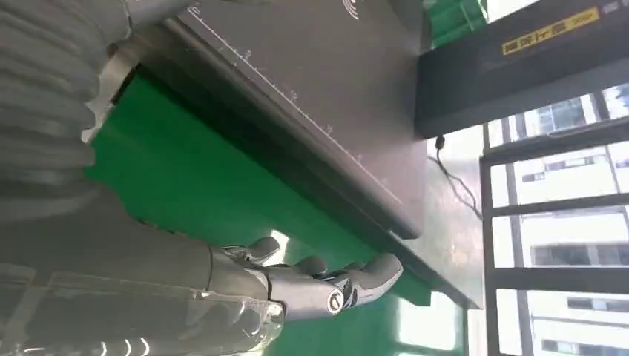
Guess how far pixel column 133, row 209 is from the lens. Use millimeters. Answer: It's 245 mm away.
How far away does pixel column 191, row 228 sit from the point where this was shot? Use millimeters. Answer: Estimated at 274 mm.
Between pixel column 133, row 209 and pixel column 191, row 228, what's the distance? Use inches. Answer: Looks like 1.9 in.
